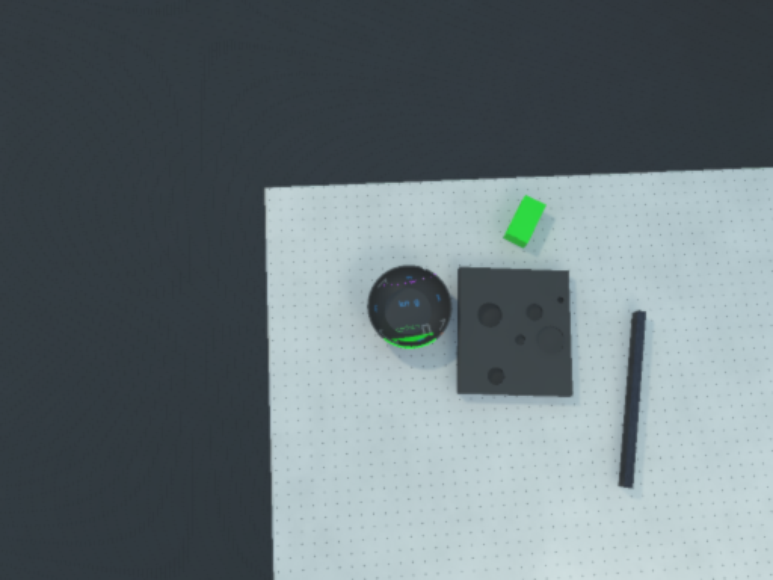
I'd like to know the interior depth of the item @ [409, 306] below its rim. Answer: 1.0 inches.
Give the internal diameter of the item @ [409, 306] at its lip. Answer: 3.4 inches.
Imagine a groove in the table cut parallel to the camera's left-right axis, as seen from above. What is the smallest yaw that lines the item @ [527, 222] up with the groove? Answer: 63 degrees.
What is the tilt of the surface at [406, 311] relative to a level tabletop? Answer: 0 degrees.
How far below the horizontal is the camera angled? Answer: 77 degrees.
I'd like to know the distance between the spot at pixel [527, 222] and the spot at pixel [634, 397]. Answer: 8.7 inches.
